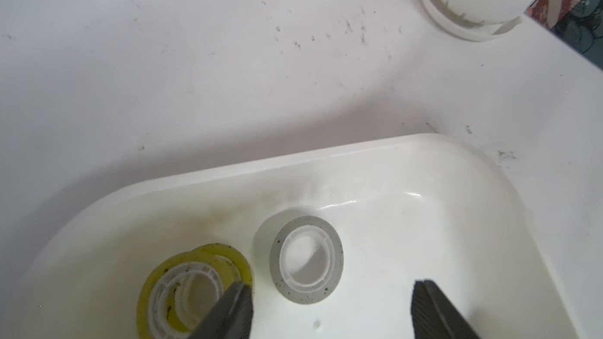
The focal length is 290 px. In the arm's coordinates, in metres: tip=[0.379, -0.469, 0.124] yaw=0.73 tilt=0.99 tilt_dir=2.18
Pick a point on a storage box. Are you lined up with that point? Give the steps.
Storage box: at (328, 154)
Going straight down, the gripper lands at: (306, 296)
Offset right in the picture ~ 0.004 m
Offset up in the picture ~ 0.065 m
Picture right, in the arm's axes = (cos(yaw), sin(yaw)) = (cos(0.73), sin(0.73)) = (0.745, 0.667)
Picture up, in the arm's axes = (-sin(yaw), cos(yaw)) = (-0.667, 0.745)
Move = offset right * picture right + offset up * picture up = 0.004 * (0.745, 0.667) + 0.065 * (-0.667, 0.745) = (-0.040, 0.051) m
New position = tip + move = (0.379, -0.469) + (-0.040, 0.051) = (0.339, -0.418) m
Distance to move = sqrt((-0.040)**2 + 0.051**2) = 0.065 m
Lined up (within 0.02 m)? 0.065 >= 0.02, so no
